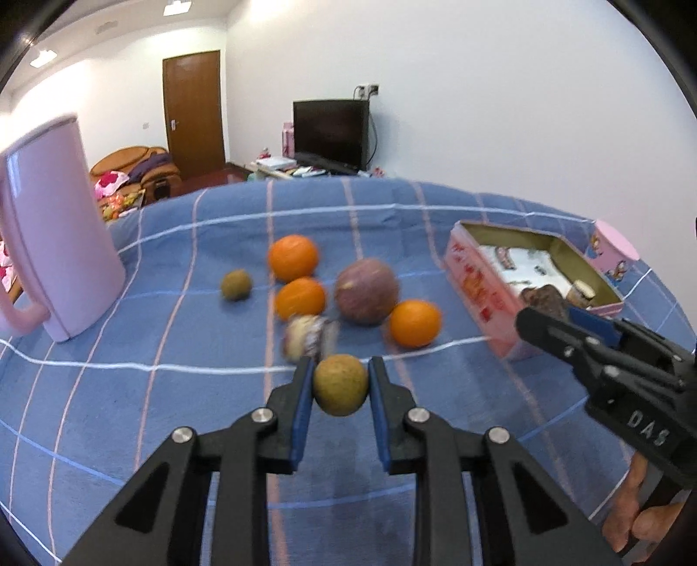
[request] Given the spot at (539, 138) and the spot at (430, 507), return the one farther from the camera.
[reply] the spot at (539, 138)
[request] What's the depth of the spot at (351, 362) in this frame (cm)?
[reply] 11.0 cm
[request] What depth would a depth sensor at the camera report for the spot at (236, 108) (cm)?
[reply] 276.0 cm
